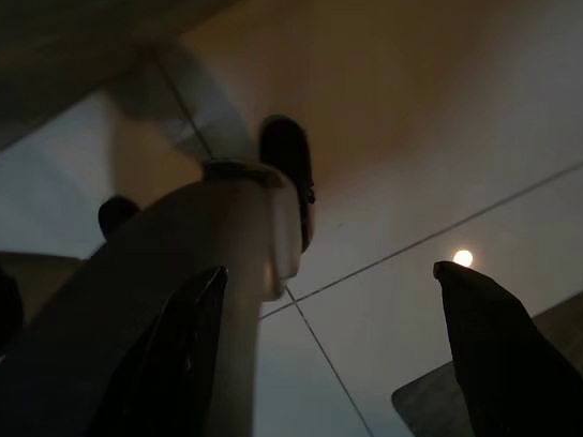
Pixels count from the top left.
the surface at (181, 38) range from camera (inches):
21.9
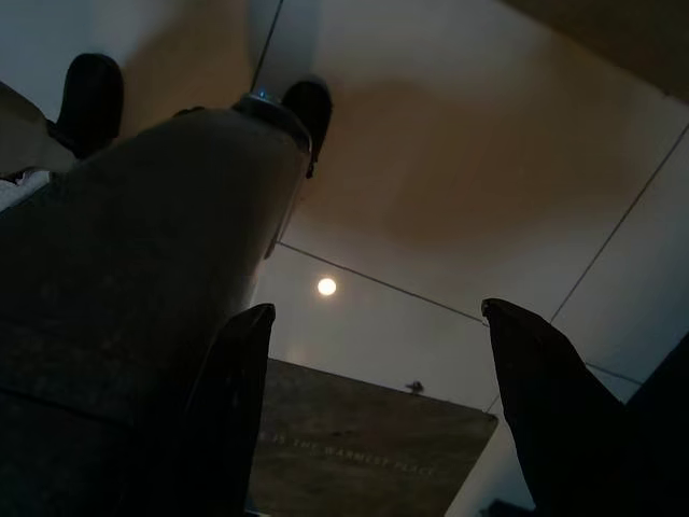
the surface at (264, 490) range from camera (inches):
31.9
